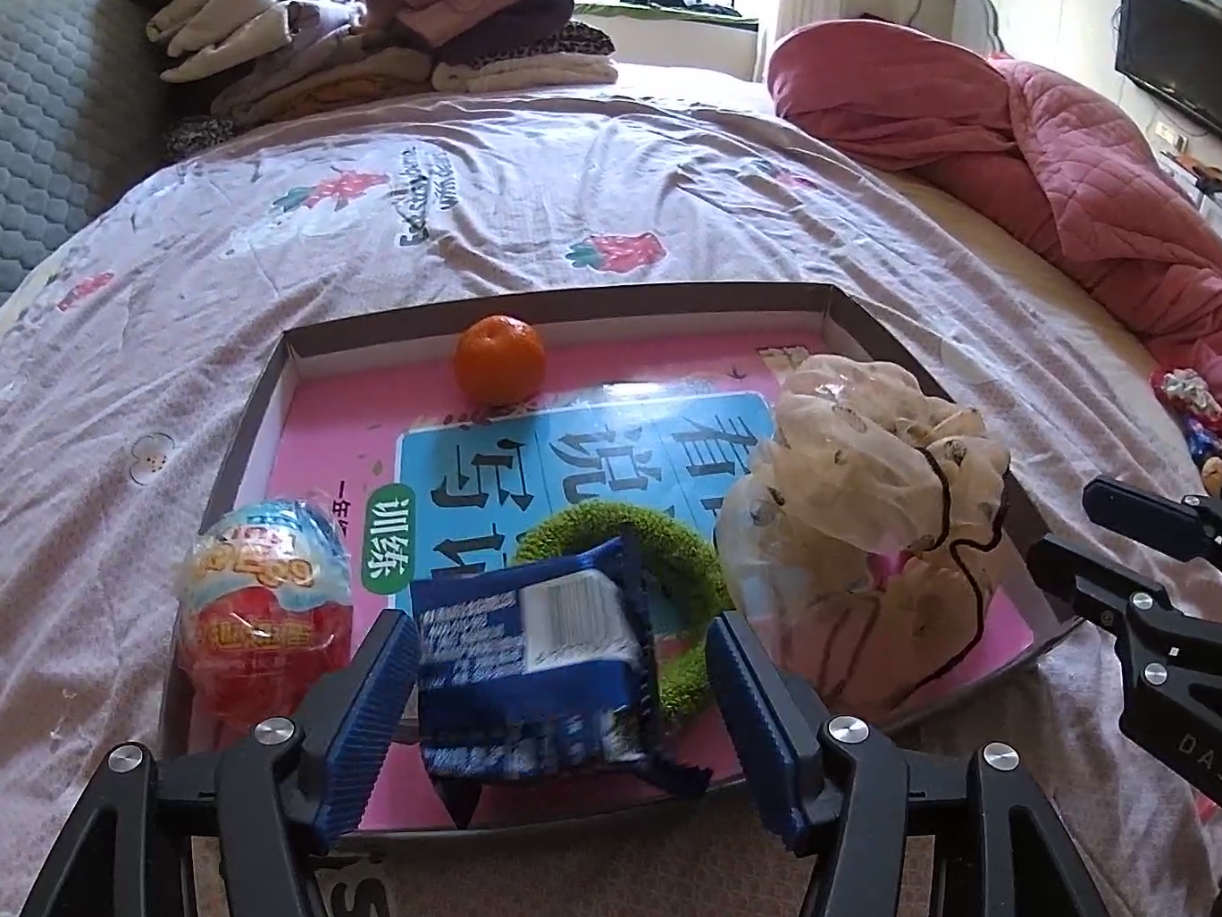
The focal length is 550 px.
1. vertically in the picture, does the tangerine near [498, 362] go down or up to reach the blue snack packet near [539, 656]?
Down.
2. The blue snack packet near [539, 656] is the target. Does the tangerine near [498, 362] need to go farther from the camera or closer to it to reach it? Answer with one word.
Closer.
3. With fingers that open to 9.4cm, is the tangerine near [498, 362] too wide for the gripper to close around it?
No.
